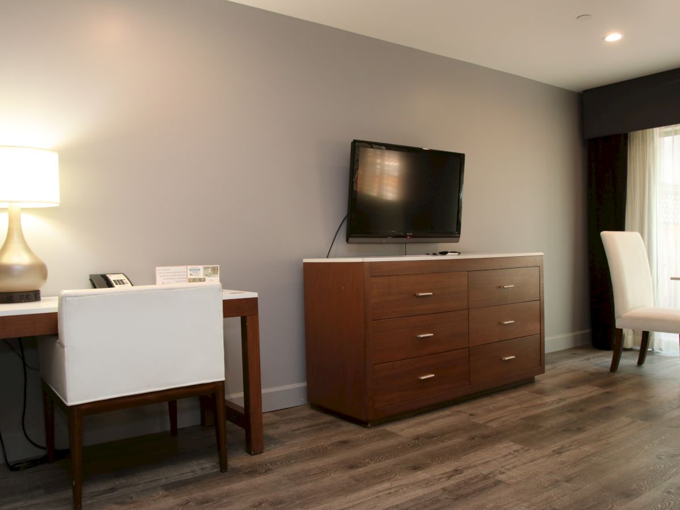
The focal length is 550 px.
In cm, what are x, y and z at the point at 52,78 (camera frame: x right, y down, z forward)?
(-133, -82, 256)

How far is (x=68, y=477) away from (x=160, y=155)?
1551 mm

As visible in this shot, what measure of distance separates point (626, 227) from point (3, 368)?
481 cm

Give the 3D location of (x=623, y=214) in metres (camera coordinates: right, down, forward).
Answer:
(2.50, -0.36, 4.89)

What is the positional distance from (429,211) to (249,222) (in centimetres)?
126

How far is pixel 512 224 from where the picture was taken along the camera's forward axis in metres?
4.57

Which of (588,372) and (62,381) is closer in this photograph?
(62,381)

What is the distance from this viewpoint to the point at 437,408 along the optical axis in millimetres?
3172

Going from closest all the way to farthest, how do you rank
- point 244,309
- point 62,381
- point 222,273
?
1. point 62,381
2. point 244,309
3. point 222,273

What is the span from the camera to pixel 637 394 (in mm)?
3371

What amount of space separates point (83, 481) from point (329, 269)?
152 centimetres

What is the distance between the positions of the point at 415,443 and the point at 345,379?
1.77ft

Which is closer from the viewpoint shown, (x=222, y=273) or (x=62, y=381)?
(x=62, y=381)

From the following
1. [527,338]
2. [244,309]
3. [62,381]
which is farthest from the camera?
[527,338]

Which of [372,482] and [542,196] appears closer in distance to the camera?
[372,482]

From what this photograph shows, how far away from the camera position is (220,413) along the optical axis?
2.26 metres

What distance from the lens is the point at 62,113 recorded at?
2590 mm

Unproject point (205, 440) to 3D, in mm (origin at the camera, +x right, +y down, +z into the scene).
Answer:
(-653, 901, 2693)

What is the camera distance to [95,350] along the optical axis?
2.00 metres

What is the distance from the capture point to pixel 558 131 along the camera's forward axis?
4.98 meters

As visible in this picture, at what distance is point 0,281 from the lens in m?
2.22

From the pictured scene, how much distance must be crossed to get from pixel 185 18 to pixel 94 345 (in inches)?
72.3

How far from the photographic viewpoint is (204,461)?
94.9 inches
